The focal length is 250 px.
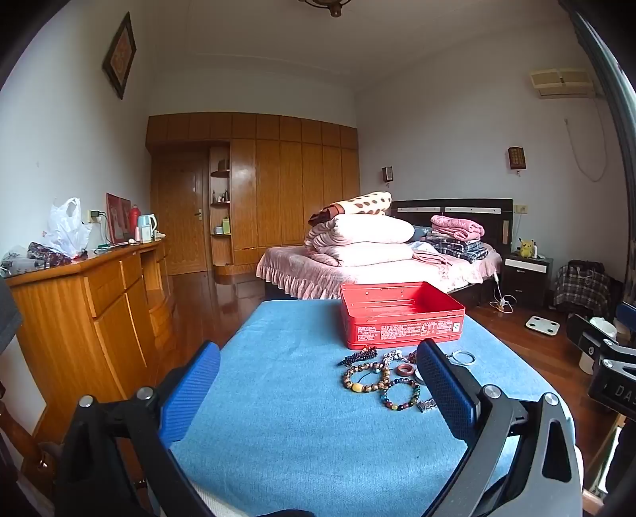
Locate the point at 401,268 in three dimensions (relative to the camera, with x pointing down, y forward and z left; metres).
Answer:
(-0.015, 1.454, -0.517)

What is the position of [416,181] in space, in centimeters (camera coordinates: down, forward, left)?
(-126.8, 310.8, -139.4)

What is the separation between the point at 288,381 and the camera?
35.4 cm

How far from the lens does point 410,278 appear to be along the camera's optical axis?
1387mm

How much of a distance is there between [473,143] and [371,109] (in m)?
2.147

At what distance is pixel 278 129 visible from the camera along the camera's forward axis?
11.224ft

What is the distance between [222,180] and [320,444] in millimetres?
3893

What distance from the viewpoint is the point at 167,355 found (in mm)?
1306

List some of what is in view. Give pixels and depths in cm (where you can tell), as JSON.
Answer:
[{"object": "tan bead bracelet", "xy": [366, 378]}, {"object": "watch", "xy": [427, 405], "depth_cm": 26.9}, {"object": "dark bead strand", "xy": [357, 356]}, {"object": "multicoloured bead bracelet", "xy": [401, 394]}]

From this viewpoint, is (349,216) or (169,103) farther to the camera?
(169,103)

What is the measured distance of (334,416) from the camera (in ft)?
0.902

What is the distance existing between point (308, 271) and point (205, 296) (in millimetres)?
1587

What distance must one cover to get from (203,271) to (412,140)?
12.801 feet

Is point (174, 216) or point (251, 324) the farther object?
point (174, 216)

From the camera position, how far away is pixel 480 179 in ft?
7.318

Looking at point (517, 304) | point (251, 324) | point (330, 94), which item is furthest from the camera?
point (330, 94)

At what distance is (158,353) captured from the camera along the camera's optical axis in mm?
1247

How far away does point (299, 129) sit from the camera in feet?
11.710
